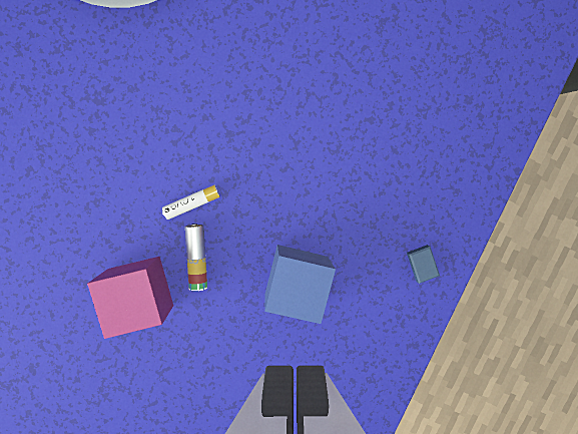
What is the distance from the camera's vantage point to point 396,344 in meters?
0.378

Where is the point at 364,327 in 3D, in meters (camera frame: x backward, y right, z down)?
(-0.375, 0.062, 0.091)

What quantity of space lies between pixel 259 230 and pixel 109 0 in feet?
0.647

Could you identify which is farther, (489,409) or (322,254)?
(489,409)

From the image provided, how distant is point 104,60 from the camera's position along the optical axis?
337 millimetres

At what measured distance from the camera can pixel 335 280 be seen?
1.209 ft

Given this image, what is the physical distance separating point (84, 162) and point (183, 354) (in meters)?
0.170

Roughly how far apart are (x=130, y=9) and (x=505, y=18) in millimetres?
285

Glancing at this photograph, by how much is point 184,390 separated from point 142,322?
3.44 inches

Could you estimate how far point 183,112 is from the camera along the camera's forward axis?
34.5cm

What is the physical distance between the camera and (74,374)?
36.8cm

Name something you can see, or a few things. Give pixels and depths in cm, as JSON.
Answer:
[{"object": "cube", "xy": [131, 297], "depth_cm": 31.9}, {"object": "battery", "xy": [195, 257], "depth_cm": 34.6}, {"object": "block", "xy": [299, 284], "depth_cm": 32.4}]

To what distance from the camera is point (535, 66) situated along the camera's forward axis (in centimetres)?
35.4

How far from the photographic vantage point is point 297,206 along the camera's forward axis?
35.9 centimetres

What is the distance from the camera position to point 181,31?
1.107 ft

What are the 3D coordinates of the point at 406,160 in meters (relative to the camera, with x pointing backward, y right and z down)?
(-0.359, 0.093, -0.045)
